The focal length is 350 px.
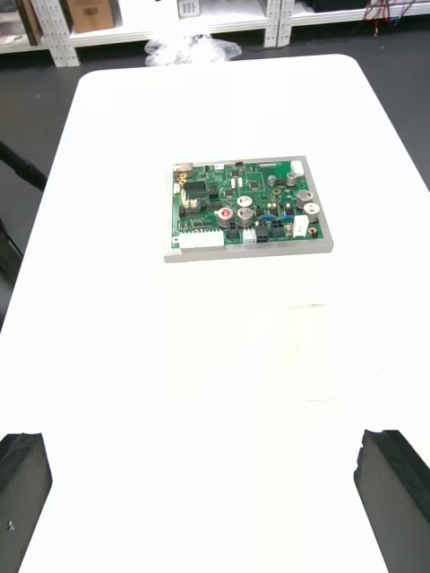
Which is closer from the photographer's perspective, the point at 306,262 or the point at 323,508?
the point at 323,508

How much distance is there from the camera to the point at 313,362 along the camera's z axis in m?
0.468

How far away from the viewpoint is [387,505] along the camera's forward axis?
0.090m

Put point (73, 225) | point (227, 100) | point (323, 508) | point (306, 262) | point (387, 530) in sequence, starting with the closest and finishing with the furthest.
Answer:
point (387, 530)
point (323, 508)
point (306, 262)
point (73, 225)
point (227, 100)

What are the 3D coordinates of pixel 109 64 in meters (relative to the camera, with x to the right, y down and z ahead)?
(-0.630, -1.361, 2.146)

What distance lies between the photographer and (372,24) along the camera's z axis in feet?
7.320

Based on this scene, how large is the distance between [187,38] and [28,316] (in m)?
2.288

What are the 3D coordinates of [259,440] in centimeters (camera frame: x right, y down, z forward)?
(5.6, 18.6, 41.8)

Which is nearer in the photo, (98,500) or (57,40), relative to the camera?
(98,500)

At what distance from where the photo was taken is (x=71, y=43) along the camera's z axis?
2.073m

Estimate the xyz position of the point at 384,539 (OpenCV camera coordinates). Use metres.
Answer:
(0.046, 0.068, 0.092)

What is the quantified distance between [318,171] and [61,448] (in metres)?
0.625

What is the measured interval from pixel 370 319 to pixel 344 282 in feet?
0.223

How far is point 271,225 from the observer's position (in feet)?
1.364

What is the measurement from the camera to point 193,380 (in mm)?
461

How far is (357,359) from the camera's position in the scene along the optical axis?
1.533 ft

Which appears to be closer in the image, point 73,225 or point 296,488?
point 296,488

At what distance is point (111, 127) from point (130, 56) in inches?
70.62

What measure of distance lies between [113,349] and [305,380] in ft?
0.862

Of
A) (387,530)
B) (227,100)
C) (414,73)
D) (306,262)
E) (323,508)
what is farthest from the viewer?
(414,73)

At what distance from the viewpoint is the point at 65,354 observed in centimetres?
48.8

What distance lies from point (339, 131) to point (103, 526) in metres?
0.798

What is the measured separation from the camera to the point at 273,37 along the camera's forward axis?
2188 mm
